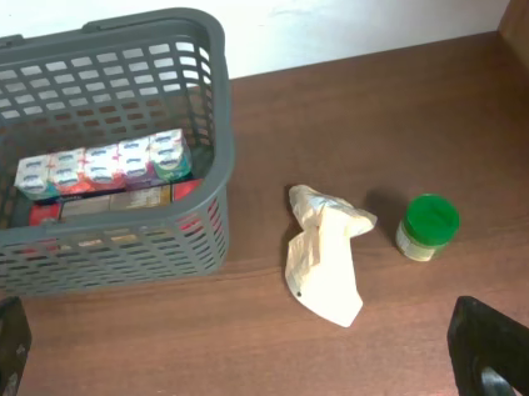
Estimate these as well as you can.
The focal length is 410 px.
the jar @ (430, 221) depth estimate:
52 cm
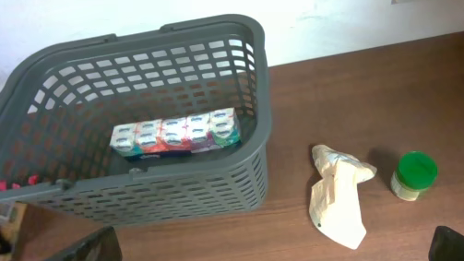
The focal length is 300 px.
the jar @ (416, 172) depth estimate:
52 cm
